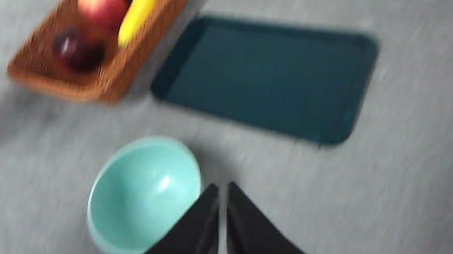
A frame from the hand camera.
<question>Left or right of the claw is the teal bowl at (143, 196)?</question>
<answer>Left</answer>
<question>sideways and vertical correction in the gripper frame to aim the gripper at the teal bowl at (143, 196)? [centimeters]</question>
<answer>Left: 8.8 cm, then down: 16.9 cm</answer>
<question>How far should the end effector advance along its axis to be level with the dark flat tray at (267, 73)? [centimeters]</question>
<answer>Around 33.5 cm</answer>
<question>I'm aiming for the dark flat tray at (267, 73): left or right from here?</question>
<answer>Right</answer>
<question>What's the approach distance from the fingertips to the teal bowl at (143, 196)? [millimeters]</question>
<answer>Around 241 mm</answer>
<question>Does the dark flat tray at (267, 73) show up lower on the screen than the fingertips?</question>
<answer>No</answer>
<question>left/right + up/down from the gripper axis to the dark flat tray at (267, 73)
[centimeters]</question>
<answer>Right: 5.9 cm, then down: 5.2 cm</answer>
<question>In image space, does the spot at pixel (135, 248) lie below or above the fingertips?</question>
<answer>Below</answer>
